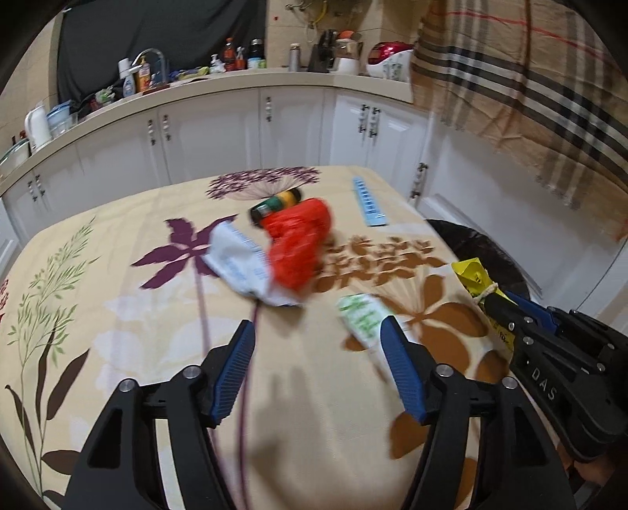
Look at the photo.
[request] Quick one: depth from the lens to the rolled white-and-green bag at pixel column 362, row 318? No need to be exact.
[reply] 16 cm.
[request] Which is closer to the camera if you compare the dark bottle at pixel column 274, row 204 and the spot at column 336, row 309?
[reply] The spot at column 336, row 309.
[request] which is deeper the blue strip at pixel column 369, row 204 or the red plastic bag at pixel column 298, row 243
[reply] The blue strip.
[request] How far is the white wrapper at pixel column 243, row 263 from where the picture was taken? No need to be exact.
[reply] 18 cm.
